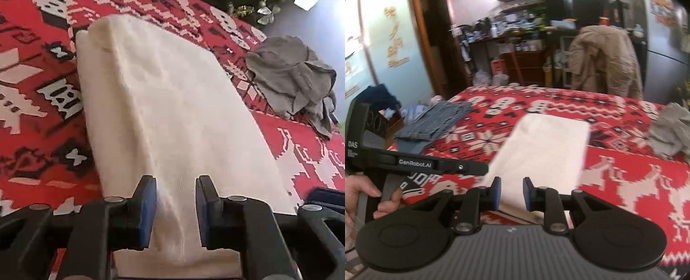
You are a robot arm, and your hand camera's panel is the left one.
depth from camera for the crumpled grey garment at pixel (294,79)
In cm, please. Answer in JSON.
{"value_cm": 52.6}
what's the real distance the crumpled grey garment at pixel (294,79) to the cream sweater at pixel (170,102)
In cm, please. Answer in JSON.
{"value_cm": 37.7}
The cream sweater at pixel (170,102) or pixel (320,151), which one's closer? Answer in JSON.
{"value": "cream sweater at pixel (170,102)"}
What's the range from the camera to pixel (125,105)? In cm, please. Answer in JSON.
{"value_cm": 20.0}
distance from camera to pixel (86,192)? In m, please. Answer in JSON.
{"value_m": 0.205}
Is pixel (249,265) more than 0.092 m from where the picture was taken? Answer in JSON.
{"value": false}
